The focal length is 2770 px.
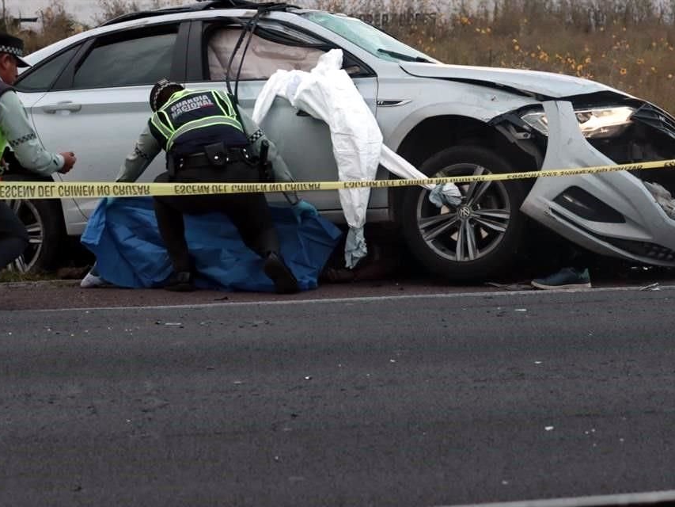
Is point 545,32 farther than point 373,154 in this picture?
Yes

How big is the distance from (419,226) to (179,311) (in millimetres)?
2243

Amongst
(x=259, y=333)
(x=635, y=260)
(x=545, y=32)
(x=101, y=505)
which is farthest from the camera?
(x=545, y=32)

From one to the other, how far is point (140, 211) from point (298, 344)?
15.1 feet

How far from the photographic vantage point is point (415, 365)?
12539 millimetres

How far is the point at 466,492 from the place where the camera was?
8.97 m

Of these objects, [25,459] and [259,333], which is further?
[259,333]

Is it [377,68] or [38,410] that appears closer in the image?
[38,410]

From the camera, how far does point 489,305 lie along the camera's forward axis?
15.4m

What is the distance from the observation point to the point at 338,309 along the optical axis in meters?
15.5

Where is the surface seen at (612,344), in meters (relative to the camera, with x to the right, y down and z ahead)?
(1.30, 0.43, 13.15)

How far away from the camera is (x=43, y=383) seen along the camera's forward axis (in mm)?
12327

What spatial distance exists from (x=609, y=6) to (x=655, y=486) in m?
32.1

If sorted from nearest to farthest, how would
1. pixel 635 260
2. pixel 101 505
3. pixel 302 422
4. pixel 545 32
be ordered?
pixel 101 505
pixel 302 422
pixel 635 260
pixel 545 32

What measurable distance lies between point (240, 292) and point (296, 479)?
835 centimetres

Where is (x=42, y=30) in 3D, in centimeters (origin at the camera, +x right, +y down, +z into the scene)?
(-403, -304, 3787)

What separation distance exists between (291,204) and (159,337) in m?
3.64

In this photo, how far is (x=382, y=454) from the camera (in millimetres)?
9852

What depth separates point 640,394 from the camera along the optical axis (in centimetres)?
1126

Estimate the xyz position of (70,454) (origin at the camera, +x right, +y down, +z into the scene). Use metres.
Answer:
(-0.97, 0.73, 10.09)

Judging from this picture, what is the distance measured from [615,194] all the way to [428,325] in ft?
8.92

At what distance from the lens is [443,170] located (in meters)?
17.3

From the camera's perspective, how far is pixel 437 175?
56.6 ft
